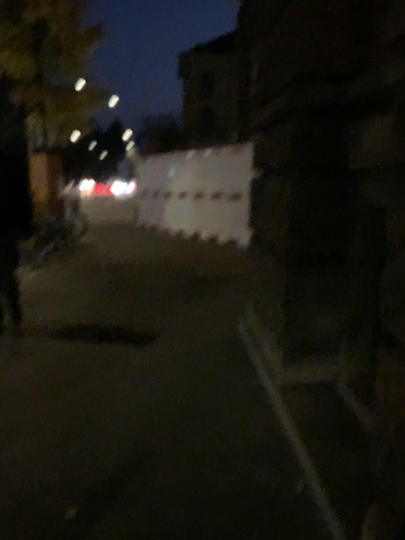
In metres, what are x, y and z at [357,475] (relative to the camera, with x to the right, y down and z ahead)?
(0.67, 0.89, 2.56)

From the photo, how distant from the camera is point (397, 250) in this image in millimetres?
1786

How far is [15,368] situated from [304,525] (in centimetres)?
280

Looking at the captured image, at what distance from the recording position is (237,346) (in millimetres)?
4860

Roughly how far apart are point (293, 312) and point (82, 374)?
1612 mm

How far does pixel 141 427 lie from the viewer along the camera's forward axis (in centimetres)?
334

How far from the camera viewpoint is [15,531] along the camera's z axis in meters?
2.34

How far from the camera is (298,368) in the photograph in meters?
3.82

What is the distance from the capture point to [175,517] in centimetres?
242

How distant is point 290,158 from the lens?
3.58 metres

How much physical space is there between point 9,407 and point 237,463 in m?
1.57

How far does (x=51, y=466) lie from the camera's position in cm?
288

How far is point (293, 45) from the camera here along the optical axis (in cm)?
350

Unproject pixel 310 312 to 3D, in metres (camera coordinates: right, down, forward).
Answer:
(0.66, 0.26, 3.67)

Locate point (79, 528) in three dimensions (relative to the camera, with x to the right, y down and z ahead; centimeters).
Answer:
(-48, 102, 235)
